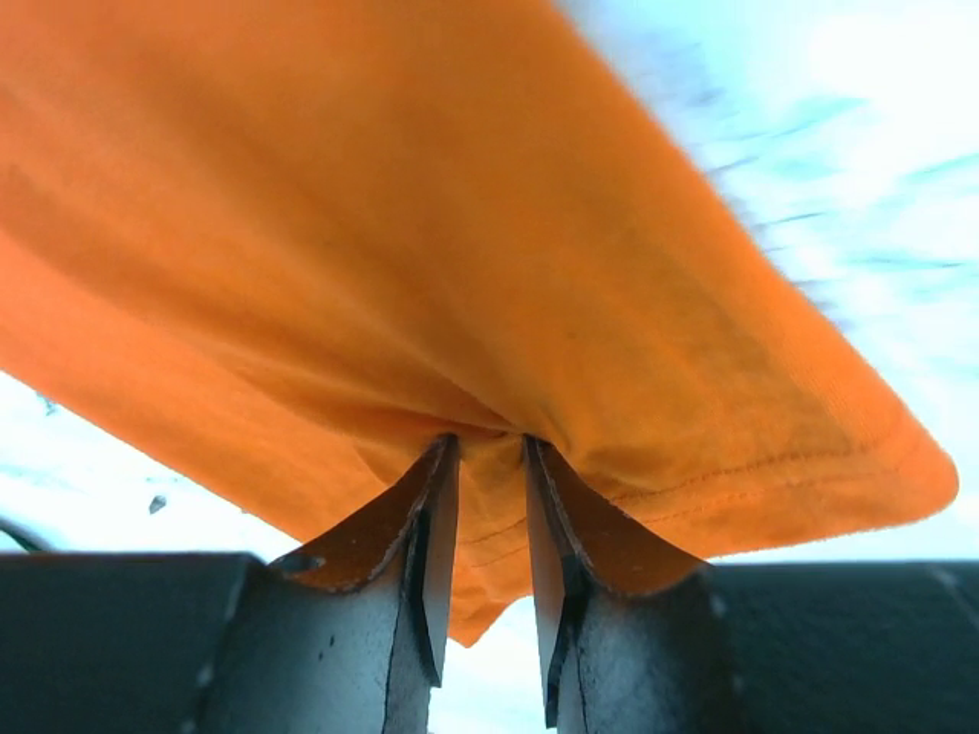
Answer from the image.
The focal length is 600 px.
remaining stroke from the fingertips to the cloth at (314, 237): 0.4 in.
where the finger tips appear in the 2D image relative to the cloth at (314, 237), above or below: Below.
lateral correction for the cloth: Left.
